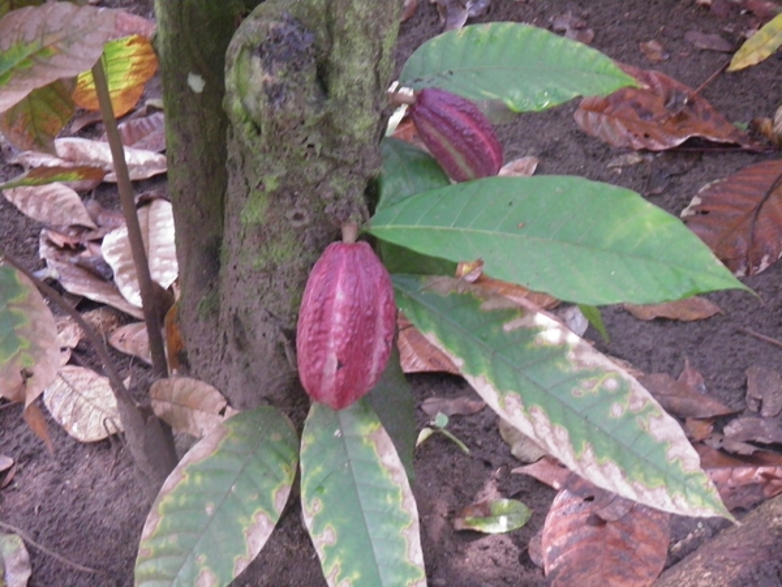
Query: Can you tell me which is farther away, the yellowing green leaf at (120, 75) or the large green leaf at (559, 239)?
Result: the yellowing green leaf
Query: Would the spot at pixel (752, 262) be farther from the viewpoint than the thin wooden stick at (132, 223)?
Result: yes
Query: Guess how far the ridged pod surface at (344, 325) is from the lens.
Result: 95cm
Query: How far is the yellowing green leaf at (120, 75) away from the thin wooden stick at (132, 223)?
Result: 20cm
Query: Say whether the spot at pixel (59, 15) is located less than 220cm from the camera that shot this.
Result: yes
